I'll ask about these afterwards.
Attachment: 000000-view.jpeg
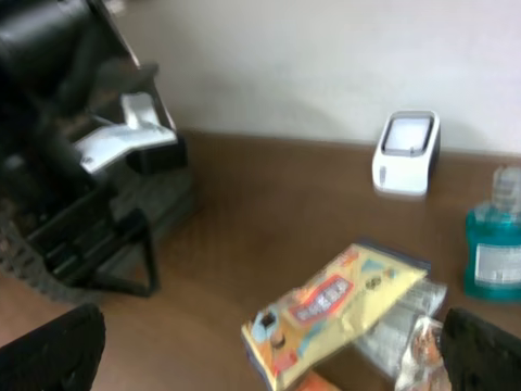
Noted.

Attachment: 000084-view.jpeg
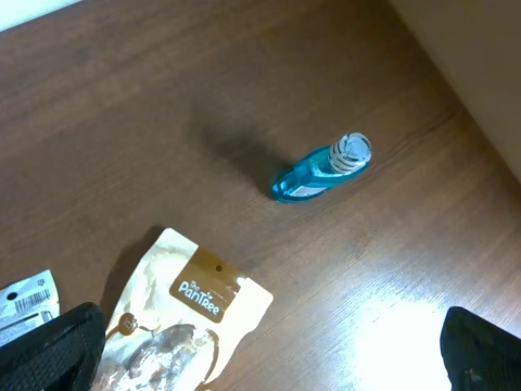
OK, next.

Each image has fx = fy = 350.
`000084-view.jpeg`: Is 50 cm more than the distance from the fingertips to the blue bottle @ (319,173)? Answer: yes
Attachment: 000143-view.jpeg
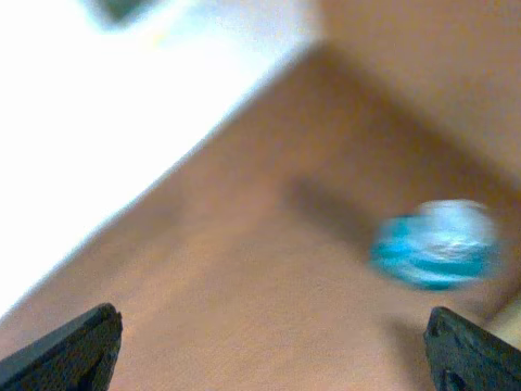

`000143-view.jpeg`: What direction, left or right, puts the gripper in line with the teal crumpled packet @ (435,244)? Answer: Right for the teal crumpled packet @ (435,244).
